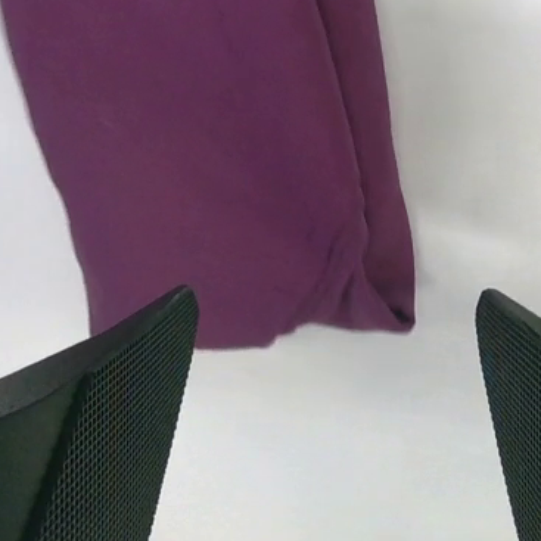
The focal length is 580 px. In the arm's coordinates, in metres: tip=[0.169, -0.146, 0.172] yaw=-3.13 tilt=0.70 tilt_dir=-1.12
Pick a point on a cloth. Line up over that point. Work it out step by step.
Cloth: pixel (187, 8)
Spot straight below the gripper: (444, 197)
Error right in the picture ≈ -0.122 m
Error up in the picture ≈ 0.093 m
Picture right, in the arm's axes = (cos(yaw), sin(yaw)) = (cos(-3.13), sin(-3.13)) = (-1.000, -0.012)
Picture up, in the arm's axes = (-sin(yaw), cos(yaw)) = (0.012, -1.000)
Move = error right × picture right + error up × picture up = -0.122 × (-1.000, -0.012) + 0.093 × (0.012, -1.000) = (0.123, -0.092) m
Target = tip + move = (0.169, -0.146) + (0.123, -0.092) = (0.292, -0.238) m
Distance to move = √(0.123² + (-0.092)²) = 0.154 m
Lined up before moving (within 0.02 m)? 0.154 ≥ 0.02, so no
